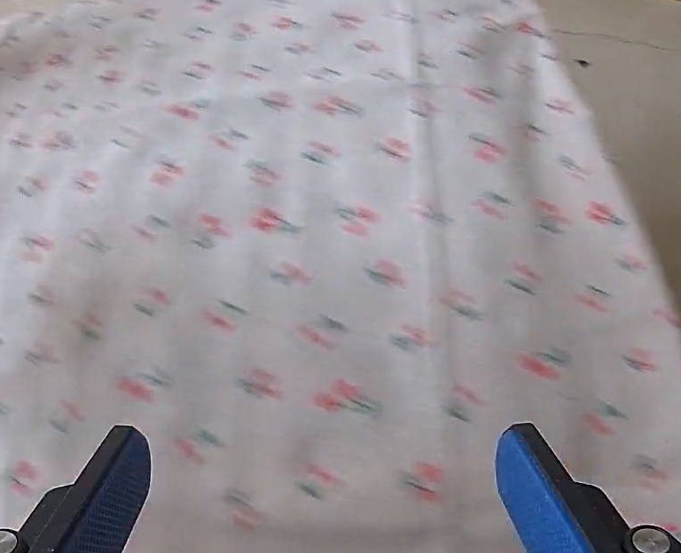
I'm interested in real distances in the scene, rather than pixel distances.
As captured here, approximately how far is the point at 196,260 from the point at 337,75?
0.128 metres

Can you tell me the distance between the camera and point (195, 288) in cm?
22.1

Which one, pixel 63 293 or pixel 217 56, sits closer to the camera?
pixel 63 293

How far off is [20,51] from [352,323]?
1.026ft

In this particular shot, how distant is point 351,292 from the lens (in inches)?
8.53

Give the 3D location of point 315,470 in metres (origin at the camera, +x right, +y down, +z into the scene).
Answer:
(-0.009, 0.067, 0.182)

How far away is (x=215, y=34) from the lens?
0.308m

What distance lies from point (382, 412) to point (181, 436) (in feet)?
0.244

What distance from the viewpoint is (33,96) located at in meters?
0.294

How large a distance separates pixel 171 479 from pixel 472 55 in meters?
0.265

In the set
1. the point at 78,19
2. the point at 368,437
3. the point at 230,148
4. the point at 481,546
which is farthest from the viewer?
the point at 78,19

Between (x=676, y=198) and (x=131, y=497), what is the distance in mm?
741

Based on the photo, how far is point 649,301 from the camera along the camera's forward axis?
216mm

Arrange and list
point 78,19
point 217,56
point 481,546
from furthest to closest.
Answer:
point 78,19
point 217,56
point 481,546

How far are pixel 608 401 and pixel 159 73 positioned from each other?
0.942 ft

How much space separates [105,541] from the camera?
0.080m

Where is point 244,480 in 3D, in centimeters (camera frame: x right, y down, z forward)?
(-3.4, 7.2, 18.1)

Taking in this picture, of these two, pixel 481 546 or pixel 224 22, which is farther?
pixel 224 22

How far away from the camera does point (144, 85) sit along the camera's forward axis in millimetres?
288

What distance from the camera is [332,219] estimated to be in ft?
0.771

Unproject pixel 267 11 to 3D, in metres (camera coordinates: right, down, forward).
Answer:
(-0.045, -0.169, 0.317)

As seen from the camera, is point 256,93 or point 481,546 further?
point 256,93

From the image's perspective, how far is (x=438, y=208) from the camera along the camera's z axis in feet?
0.772
